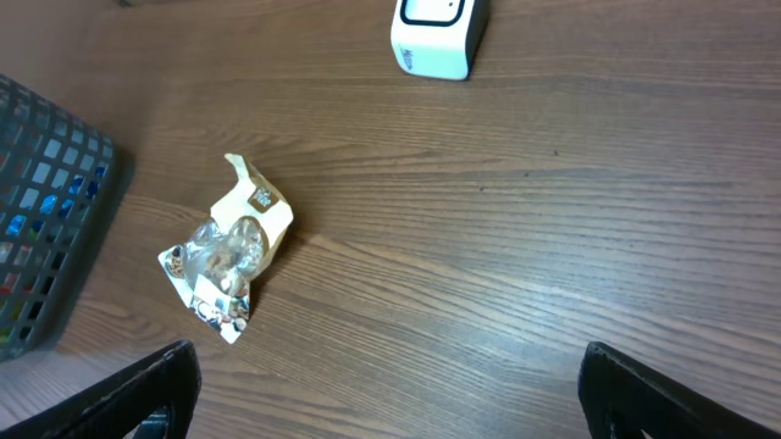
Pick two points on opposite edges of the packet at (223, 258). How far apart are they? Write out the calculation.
Physical size ≈ 17.7 cm
Opposite edges: (190, 308), (272, 185)
Size in pixels = √((272 − 190)² + (308 − 185)²) = 148 px
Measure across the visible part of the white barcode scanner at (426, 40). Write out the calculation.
Physical size ≈ 9.8 cm
Opposite edges: (392, 40), (480, 40)
Size in pixels = 480 − 392 = 88 px
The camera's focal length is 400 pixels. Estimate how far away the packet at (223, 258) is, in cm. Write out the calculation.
Distance from the camera = focal length × physical size ÷ size in pixels = 400 × 17.7 ÷ 148 = 47.8 cm
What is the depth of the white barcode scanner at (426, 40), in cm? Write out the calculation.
Distance from the camera = focal length × physical size ÷ size in pixels = 400 × 9.8 ÷ 88 = 44.5 cm
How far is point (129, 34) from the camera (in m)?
0.772
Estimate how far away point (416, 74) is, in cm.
48.4
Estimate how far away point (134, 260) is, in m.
0.579
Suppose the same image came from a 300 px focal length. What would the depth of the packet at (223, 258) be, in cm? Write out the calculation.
Distance from the camera = focal length × physical size ÷ size in pixels = 300 × 17.7 ÷ 148 = 35.9 cm
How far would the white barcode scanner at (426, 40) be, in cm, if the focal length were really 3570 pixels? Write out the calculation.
Distance from the camera = focal length × physical size ÷ size in pixels = 3570 × 9.8 ÷ 88 = 397.6 cm
